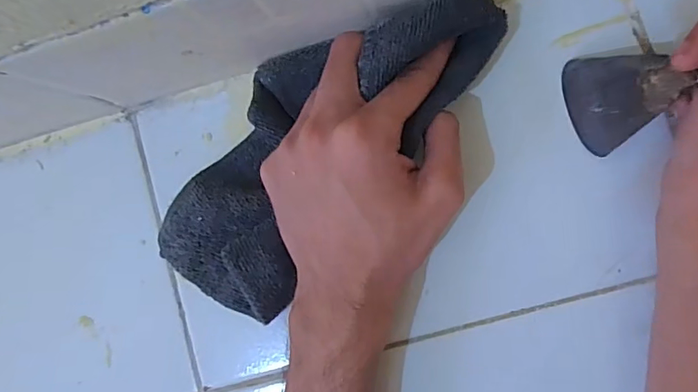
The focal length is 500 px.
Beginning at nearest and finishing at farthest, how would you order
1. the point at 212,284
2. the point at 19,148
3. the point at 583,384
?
the point at 583,384, the point at 212,284, the point at 19,148

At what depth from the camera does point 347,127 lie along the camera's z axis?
222mm

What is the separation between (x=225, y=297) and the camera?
30.0 centimetres

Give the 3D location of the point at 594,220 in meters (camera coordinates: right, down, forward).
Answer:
(0.133, 0.013, 0.263)

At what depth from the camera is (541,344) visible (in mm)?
274

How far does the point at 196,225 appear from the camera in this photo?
0.295 meters

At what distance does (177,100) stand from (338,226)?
0.149 meters

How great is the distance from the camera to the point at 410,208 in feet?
0.762

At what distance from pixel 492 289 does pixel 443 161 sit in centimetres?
8.6

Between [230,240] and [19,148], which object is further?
[19,148]

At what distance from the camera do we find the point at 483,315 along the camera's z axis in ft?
0.910

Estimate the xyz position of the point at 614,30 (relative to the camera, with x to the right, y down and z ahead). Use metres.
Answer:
(0.145, -0.091, 0.260)

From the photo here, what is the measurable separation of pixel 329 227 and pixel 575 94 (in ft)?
0.491

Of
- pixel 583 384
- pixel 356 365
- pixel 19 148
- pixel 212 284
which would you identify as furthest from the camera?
pixel 19 148

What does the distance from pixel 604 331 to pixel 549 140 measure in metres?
0.107

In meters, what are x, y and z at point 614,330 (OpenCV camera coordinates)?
(0.142, 0.071, 0.262)

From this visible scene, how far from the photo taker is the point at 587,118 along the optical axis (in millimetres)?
256

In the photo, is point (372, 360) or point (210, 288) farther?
point (210, 288)

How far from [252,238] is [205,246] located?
0.107 feet

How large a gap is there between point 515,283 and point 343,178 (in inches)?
4.66

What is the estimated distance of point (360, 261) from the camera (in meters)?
0.238

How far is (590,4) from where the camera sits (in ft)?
0.862

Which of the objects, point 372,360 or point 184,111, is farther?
point 184,111
